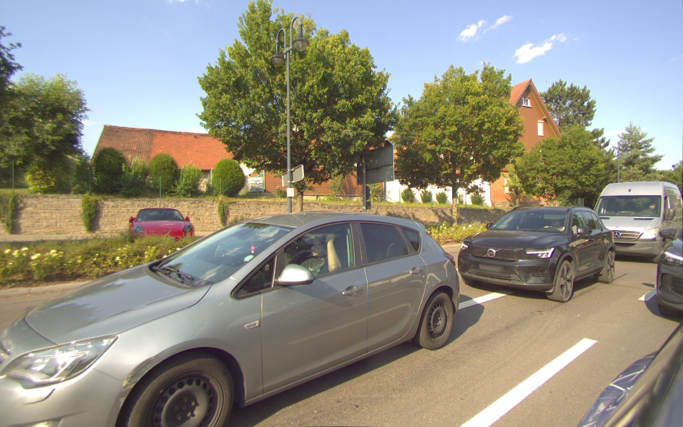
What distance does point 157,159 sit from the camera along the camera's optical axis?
21108mm

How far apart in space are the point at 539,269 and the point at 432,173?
12643 mm

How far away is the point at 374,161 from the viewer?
15101 mm

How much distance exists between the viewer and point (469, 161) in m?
21.9

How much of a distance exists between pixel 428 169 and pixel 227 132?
1036 cm

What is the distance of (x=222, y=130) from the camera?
12770 millimetres

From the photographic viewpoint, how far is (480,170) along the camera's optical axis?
19.5 m

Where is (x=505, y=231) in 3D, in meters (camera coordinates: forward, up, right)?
(6.66, -0.40, 3.18)

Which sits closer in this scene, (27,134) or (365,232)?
(365,232)

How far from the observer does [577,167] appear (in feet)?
74.7

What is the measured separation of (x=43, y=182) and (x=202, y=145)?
23.1 metres

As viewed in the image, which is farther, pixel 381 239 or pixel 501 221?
pixel 501 221

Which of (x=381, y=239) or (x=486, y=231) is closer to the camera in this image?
(x=381, y=239)

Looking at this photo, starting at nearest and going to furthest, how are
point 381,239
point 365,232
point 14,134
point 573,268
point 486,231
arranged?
1. point 365,232
2. point 381,239
3. point 573,268
4. point 486,231
5. point 14,134

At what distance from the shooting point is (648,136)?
4078cm

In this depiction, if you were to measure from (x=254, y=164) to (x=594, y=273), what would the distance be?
1087 centimetres

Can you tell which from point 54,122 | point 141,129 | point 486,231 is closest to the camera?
point 486,231

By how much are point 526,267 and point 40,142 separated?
22.4 meters

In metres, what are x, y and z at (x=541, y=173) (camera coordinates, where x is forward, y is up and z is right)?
(23.53, 2.34, 13.64)

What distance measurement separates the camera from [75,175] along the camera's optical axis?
19356 mm

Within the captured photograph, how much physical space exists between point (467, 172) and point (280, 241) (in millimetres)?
16813

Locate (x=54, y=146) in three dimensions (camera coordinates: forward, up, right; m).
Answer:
(18.74, 3.21, -14.98)

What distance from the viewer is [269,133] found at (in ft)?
42.5
